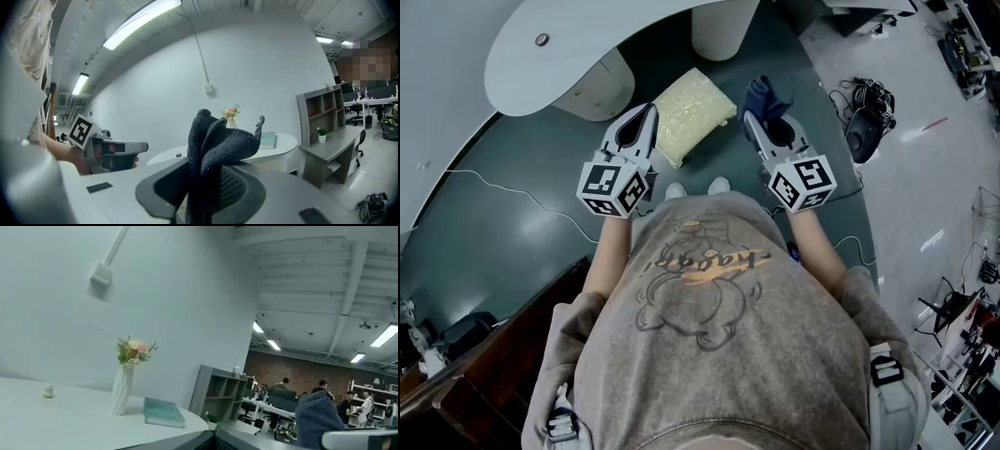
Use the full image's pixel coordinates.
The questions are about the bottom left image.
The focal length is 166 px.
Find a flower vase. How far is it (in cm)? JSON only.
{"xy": [124, 372], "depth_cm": 55.7}
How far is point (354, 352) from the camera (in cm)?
411.9
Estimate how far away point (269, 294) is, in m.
2.872
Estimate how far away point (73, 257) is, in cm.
54.0
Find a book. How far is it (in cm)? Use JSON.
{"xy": [162, 412], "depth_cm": 68.0}
